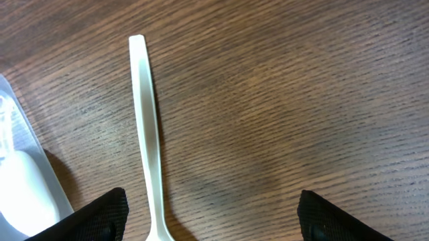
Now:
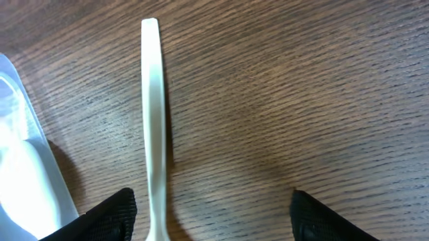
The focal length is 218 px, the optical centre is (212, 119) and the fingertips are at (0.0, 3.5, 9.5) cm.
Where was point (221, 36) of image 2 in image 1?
[203, 51]
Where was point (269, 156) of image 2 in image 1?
[250, 155]
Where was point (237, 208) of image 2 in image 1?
[223, 202]
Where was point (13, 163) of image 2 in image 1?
[9, 172]
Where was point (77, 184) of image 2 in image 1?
[74, 189]
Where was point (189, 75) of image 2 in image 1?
[176, 86]
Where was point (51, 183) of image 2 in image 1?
[49, 189]
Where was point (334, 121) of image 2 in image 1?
[303, 123]
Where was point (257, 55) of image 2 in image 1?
[235, 67]
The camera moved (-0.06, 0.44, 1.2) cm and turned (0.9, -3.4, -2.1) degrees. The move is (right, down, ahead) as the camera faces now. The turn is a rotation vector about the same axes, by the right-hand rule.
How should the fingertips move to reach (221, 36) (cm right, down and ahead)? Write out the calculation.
Same point in image 1: (203, 51)
Lens distortion: small
Corrected for the turn = (203, 51) rotated by (-0.9, 3.4, 2.1) degrees = (218, 55)
Shift in y = 55 − 36 = 19 px
Pixels from centre = 55 − 119 = -64 px
Depth = (focal length × move down − pixels from centre × move ahead) ÷ shift = (218 × 0.44 − (-64) × 1.2) ÷ 19 = (95.92 − (-76.8)) ÷ 19 = 172.72 ÷ 19 = 9.1 cm
Right of the camera = (x − centre x) × depth ÷ focal length = (221 − 212) × 9.1 ÷ 218 = 0.4 cm
Down from the camera = (y − centre y) × depth ÷ focal length = (36 − 119) × 9.1 ÷ 218 = -3.5 cm
From the fingertips = (right, down, depth) − fingertips = (0.4, -3.5, 9.1) − (0.0, 3.5, 9.5) = (0.4, -7.0, -0.4) cm
Would closing now pinch that exact spot? no
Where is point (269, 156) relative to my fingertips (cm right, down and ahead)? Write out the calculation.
Same point in image 1: (250, 155)
Lens distortion: small
Corrected for the turn = (250, 155) rotated by (-0.9, 3.4, 2.1) degrees = (262, 161)
Shift in x = 262 − 269 = -7 px, too small to triangulate
Depth ≈ 9.6 cm
Right of the camera = (x − centre x) × depth ÷ focal length = (269 − 212) × 9.6 ÷ 218 = 2.5 cm
Down from the camera = (y − centre y) × depth ÷ focal length = (156 − 119) × 9.6 ÷ 218 = 1.6 cm
From the fingertips = (right, down, depth) − fingertips = (2.5, 1.6, 9.6) − (0.0, 3.5, 9.5) = (2.5, -1.9, 0.1) cm
Would closing now pinch that exact spot? maybe
